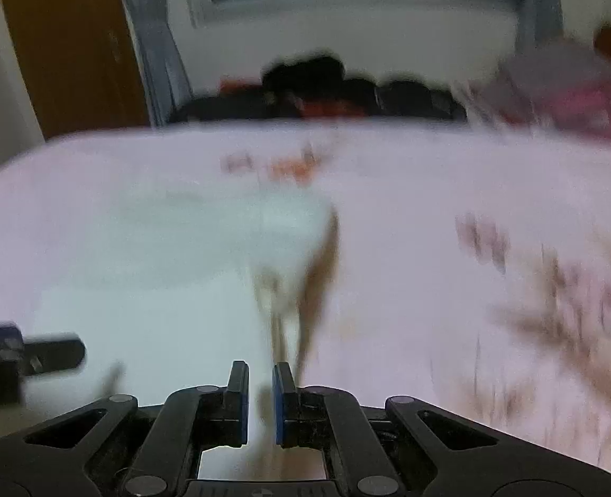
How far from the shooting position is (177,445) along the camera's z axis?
0.216 ft

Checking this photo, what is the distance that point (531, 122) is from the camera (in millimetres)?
1198

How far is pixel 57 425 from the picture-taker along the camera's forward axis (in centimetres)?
6.6

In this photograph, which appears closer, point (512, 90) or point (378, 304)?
point (378, 304)

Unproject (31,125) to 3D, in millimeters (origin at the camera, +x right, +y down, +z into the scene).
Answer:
(-1725, -840, 2008)

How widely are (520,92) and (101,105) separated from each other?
81.64 inches

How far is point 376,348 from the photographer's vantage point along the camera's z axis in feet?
0.693

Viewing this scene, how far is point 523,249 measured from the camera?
269 millimetres

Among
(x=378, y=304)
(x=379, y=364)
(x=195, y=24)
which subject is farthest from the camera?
(x=195, y=24)

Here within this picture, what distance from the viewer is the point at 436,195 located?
335mm

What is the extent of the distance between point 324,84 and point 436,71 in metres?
0.756

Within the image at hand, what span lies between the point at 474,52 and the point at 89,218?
6.162ft

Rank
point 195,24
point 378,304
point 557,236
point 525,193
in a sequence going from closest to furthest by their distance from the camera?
point 378,304 < point 557,236 < point 525,193 < point 195,24

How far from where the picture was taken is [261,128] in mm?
489

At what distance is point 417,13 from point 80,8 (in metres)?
1.727

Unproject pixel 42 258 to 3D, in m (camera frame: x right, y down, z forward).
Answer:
(-0.237, 0.006, 0.302)

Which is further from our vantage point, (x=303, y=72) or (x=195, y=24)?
(x=195, y=24)

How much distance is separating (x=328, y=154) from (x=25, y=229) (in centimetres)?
33.8

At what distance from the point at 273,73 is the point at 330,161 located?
1.150m

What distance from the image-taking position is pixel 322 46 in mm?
1704

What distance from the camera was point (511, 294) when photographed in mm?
235

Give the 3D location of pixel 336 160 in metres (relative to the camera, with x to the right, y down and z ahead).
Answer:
(0.033, -0.090, 0.394)

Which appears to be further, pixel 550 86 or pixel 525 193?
pixel 550 86
